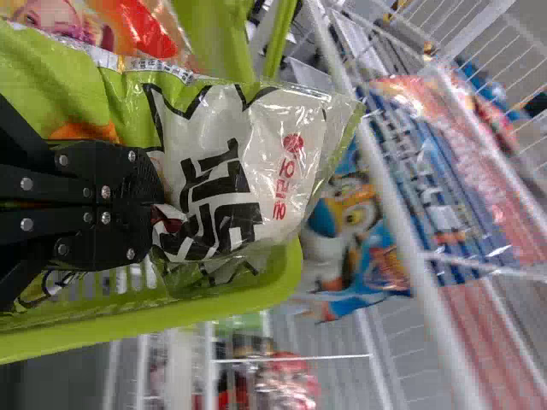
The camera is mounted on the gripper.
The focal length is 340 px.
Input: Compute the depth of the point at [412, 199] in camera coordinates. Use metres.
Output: Maybe 0.358 metres.
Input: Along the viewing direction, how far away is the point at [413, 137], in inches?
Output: Estimated at 15.2 inches.
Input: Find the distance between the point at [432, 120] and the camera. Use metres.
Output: 0.409 metres, roughly.
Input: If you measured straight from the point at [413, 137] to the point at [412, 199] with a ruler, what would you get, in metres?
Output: My estimate is 0.079 metres.
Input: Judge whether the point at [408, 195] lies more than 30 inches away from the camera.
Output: No.
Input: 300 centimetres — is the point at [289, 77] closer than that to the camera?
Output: Yes.
